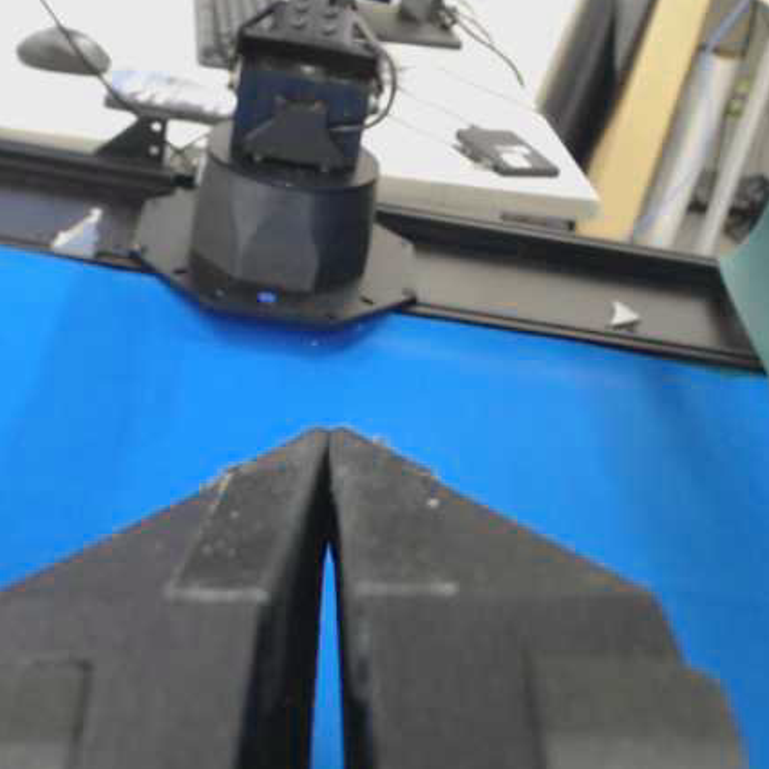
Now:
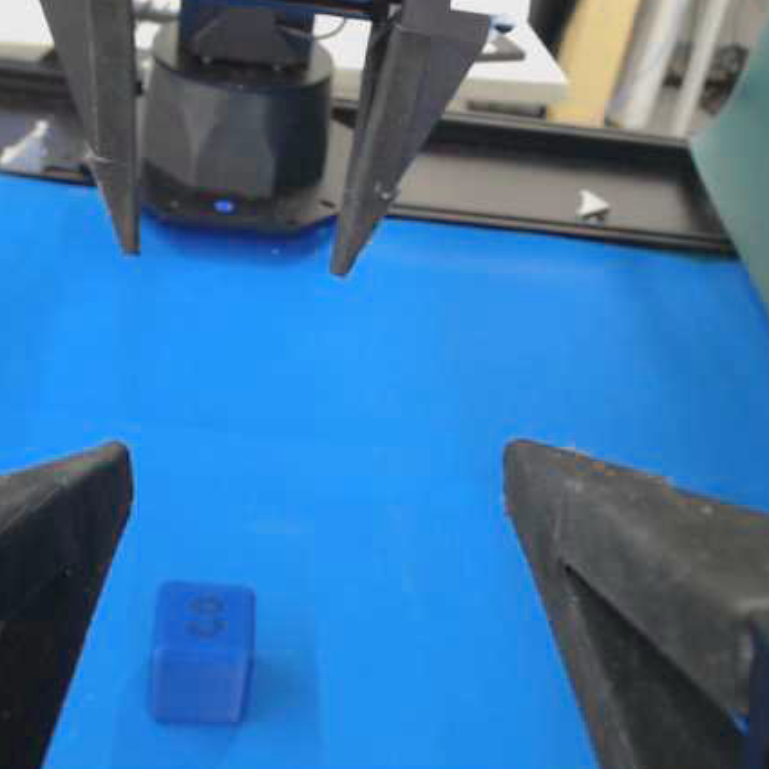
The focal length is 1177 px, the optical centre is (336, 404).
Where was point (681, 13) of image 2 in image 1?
[707, 142]
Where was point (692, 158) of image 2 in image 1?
[721, 276]
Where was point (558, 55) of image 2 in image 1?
[588, 172]
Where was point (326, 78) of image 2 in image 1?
[372, 181]
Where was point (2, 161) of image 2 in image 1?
[57, 245]
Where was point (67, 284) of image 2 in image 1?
[113, 364]
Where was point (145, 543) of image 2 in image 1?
hidden
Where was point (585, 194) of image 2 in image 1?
[615, 305]
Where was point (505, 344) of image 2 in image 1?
[535, 445]
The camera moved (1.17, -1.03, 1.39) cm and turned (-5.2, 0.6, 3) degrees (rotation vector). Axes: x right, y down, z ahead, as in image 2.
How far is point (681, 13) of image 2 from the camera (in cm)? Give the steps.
Same point in image 1: (707, 142)
Lens distortion: small
With the camera's turn undone = (707, 142) rotated by (5.2, -0.6, -3) degrees = (685, 9)
Disparity in x = 685 - 681 = 4 px, too small to triangulate
Depth by eye ≈ 195.6 cm
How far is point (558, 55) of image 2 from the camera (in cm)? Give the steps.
Same point in image 1: (588, 172)
Lens distortion: small
With the camera's turn undone = (588, 172) rotated by (5.2, -0.6, -3) degrees = (565, 46)
Disparity in y = 46 - 55 = -9 px, too small to triangulate
Depth by eye ≈ 196.5 cm
